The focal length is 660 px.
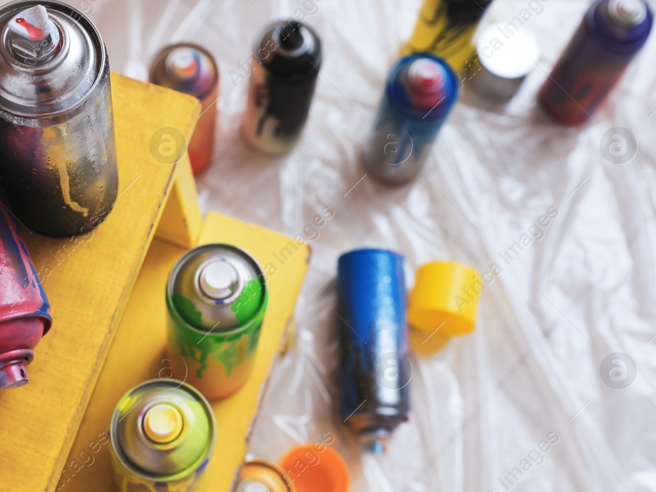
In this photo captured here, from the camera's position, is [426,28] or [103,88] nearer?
[103,88]

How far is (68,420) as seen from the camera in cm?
48

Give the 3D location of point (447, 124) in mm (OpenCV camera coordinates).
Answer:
(192, -197, 1081)

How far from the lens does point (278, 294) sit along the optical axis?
751 mm

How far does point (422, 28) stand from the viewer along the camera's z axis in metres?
1.03

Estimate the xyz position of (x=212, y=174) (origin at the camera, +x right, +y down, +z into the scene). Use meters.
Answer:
(-0.18, -0.11, 1.00)

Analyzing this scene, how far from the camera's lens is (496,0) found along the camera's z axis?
114 centimetres

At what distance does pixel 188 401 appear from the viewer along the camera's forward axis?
0.52m

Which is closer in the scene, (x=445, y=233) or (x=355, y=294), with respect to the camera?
(x=355, y=294)

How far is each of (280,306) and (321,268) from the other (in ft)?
0.75

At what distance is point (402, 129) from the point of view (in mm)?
913

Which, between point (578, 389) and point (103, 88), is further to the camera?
point (578, 389)

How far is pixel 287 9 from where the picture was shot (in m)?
1.10

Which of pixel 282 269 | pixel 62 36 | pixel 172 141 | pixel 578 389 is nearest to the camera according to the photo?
pixel 62 36

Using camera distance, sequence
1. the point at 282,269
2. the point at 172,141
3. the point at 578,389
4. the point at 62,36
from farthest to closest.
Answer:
1. the point at 578,389
2. the point at 282,269
3. the point at 172,141
4. the point at 62,36

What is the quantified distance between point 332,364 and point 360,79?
47 cm

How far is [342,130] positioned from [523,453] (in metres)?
0.55

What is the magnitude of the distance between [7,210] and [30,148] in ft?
0.22

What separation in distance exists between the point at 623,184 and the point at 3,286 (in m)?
0.94

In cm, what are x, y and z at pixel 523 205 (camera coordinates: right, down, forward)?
(30, -6, 104)

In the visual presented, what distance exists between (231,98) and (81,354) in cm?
64

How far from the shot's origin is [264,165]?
1015 millimetres

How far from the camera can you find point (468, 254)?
100 centimetres
